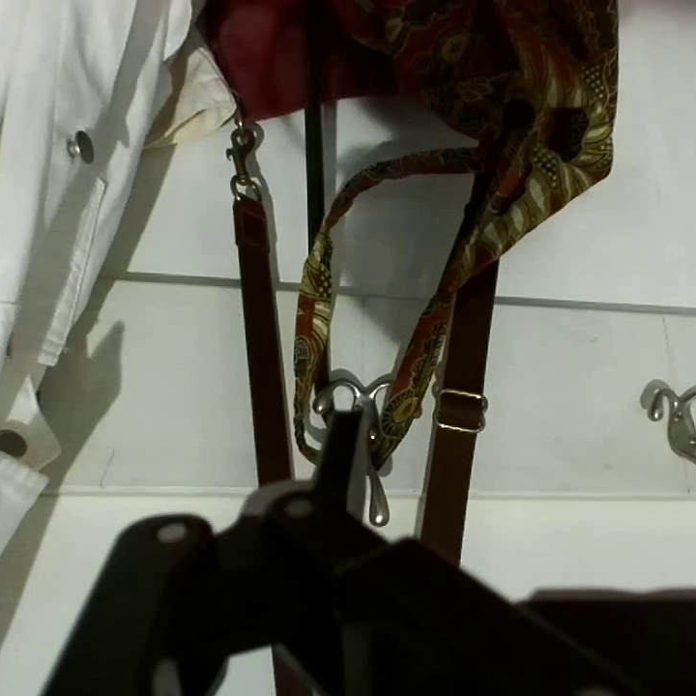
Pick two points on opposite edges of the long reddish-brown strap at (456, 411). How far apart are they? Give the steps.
Physical span ≈ 3.0 cm
Opposite edges: (436, 408), (483, 415)
Span in pixels = sqrt((483 - 436)^2 + (415 - 408)^2) = 48 px
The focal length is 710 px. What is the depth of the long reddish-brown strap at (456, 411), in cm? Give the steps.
Distance from the camera = focal length * physical span / span in pixels = 710 * 3.0 / 48 = 44.4 cm
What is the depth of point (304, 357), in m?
0.431
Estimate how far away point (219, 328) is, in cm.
46.6
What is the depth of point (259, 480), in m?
0.424
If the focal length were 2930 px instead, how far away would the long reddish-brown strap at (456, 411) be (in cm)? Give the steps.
Distance from the camera = focal length * physical span / span in pixels = 2930 * 3.0 / 48 = 183.1 cm
